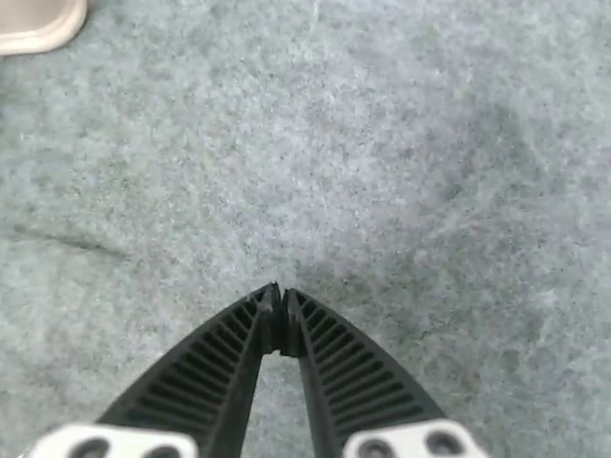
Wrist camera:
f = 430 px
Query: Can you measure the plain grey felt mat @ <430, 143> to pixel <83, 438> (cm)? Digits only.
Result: 14.4
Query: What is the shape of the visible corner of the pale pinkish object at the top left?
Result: A smoothly rounded corner
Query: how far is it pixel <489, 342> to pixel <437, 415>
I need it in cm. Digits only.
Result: 8.2
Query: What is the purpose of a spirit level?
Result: A spirit level is used to check whether a surface is perfectly horizontal or vertical.
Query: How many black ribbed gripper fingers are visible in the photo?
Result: Two black ribbed gripper fingers are visible.
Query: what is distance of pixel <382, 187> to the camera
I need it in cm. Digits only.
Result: 16.3
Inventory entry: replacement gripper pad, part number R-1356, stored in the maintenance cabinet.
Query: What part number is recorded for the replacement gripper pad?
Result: The recorded part number is R-1356.
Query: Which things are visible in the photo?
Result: The photo shows a mottled grey surface, a black ribbed gripper with white parts at its base, and part of a pale pinkish object in a corner.
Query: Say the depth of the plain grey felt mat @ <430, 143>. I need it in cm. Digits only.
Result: 16.7
